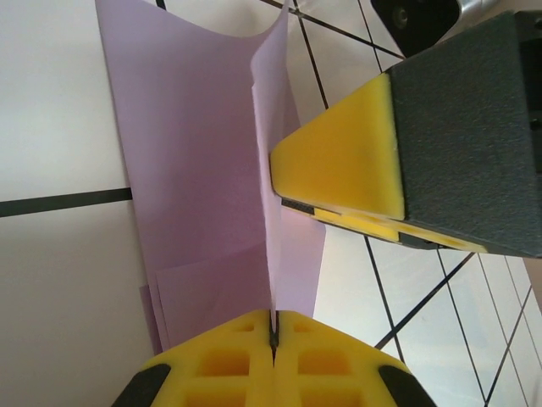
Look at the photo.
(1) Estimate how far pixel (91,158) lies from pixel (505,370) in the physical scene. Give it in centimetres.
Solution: 38.2 centimetres
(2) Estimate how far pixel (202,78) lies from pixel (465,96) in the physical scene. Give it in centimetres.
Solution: 10.2 centimetres
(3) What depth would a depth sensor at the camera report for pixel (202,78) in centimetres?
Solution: 14.0 centimetres
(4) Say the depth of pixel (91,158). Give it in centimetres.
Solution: 10.1 centimetres
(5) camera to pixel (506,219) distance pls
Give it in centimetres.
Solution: 7.0 centimetres
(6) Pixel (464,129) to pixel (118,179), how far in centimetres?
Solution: 9.7 centimetres
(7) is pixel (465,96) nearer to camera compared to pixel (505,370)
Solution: yes
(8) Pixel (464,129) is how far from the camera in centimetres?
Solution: 7.2 centimetres
